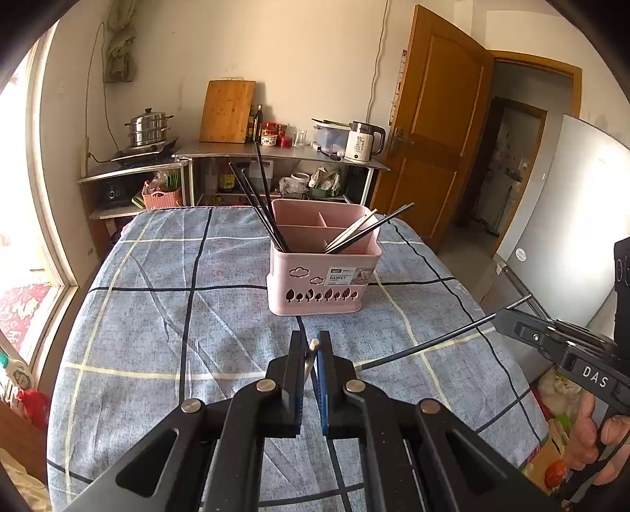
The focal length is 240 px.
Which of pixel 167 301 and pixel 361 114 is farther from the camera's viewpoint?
pixel 361 114

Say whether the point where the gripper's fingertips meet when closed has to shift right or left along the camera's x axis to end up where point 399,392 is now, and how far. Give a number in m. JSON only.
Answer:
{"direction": "right", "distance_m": 0.114}

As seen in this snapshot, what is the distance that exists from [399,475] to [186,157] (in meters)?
1.336

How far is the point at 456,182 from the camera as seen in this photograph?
1553 millimetres

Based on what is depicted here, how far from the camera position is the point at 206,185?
1398mm

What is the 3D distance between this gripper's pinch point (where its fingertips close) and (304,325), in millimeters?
215

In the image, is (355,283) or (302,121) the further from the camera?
(302,121)

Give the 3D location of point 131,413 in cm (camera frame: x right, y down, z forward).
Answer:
(-21.0, 16.0, 18.7)

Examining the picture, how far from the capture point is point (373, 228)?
0.878ft

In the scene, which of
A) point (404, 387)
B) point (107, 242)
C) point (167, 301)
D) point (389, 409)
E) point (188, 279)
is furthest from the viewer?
point (107, 242)

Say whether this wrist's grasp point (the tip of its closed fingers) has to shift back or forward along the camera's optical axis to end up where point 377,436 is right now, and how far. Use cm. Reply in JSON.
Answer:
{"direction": "back", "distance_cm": 7.5}

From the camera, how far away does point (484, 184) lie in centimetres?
260.3

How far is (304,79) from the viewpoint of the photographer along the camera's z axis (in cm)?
121.1

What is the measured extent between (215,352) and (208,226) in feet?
1.088

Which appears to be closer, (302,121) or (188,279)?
(188,279)

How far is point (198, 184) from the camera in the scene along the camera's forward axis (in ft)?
4.120

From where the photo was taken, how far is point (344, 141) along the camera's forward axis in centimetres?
132.5

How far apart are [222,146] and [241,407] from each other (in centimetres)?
150.5

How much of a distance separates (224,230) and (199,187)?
3.408 ft

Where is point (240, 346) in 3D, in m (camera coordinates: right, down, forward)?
(-0.094, 0.091, 0.296)

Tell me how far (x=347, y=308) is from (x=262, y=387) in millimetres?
310

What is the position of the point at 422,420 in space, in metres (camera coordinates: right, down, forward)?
(0.034, 0.045, 0.060)

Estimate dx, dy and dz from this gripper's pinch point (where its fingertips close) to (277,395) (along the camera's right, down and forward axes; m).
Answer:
(-0.012, 0.007, -0.054)

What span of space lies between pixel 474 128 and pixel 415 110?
1.911 ft

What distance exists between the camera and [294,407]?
7.3cm

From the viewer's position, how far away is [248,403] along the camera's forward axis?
6.9 cm

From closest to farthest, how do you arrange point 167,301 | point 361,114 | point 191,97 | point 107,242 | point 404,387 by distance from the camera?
point 404,387, point 167,301, point 191,97, point 107,242, point 361,114
